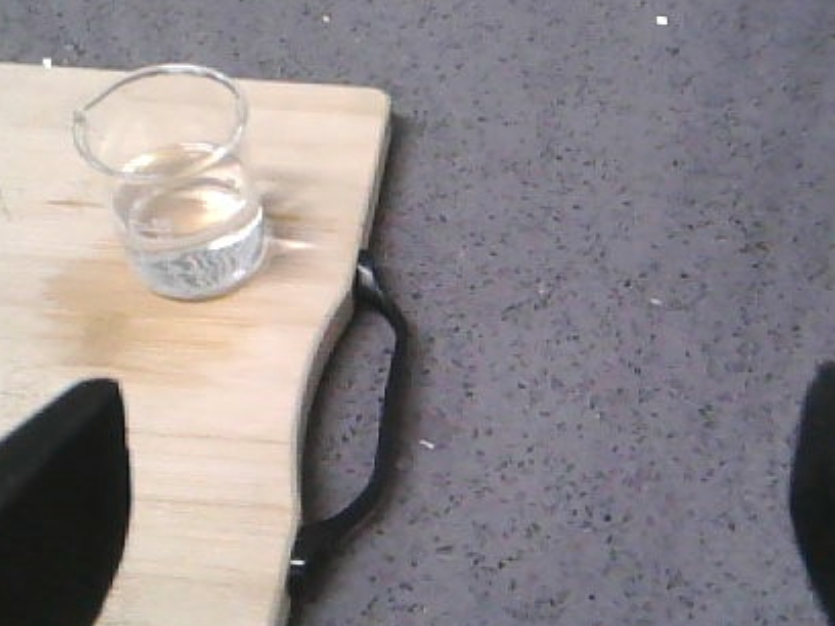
Question: From the fingertips, how far forward (along the gripper axis) is the black handle?
Answer: 11.9 cm

Question: How should the TCP move vertically in its camera image, up or down, to point straight at the black handle?
Answer: Down

Question: Does the black handle appear on the left or right relative to the tool tip?
Answer: Left

